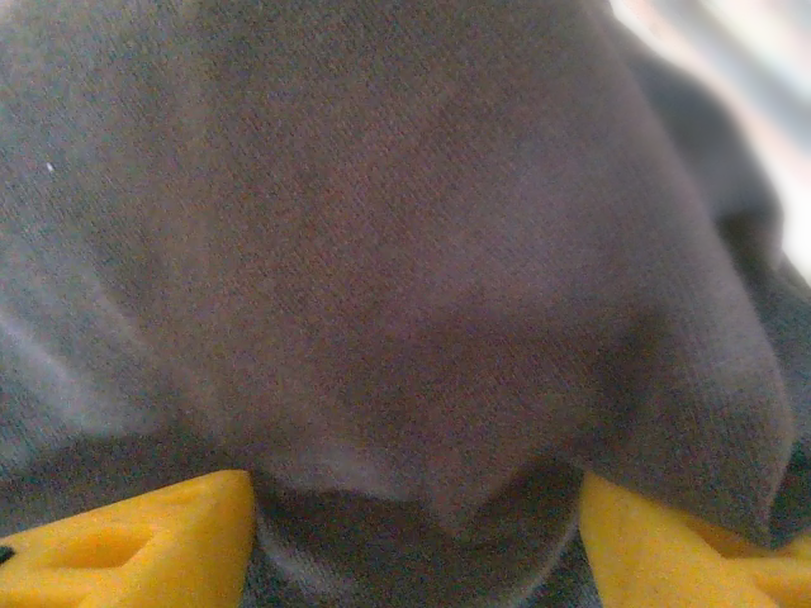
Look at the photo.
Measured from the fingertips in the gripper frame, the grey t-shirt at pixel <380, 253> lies 0.6 cm left, 4.6 cm up and 0.4 cm forward.
